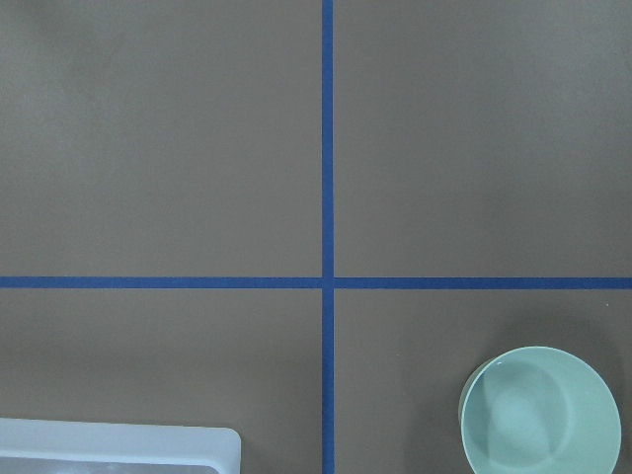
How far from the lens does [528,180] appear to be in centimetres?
40.5

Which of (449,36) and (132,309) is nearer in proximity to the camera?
(132,309)

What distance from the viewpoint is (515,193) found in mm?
404

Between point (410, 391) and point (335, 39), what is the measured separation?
0.319 metres

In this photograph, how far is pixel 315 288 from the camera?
396 mm

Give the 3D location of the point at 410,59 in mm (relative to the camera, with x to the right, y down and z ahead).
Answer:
(86, -164, 419)

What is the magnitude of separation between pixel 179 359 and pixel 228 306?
0.061 meters

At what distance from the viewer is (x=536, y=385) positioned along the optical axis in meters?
0.386

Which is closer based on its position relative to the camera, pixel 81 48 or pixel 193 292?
pixel 193 292

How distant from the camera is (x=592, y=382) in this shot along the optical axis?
0.359m

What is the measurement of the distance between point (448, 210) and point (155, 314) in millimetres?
269

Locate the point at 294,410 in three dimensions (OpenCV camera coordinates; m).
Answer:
(-0.018, 0.143, 0.384)

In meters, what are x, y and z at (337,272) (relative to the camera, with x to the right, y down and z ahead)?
(0.018, 0.028, 0.398)

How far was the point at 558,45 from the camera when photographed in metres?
0.419

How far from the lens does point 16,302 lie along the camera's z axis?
396mm

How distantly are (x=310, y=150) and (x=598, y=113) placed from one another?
0.262 meters

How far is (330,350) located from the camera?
1.279 feet

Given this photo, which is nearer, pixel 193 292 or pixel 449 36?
pixel 193 292

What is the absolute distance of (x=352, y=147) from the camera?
1.345 feet

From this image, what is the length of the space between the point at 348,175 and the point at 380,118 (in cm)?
6.0
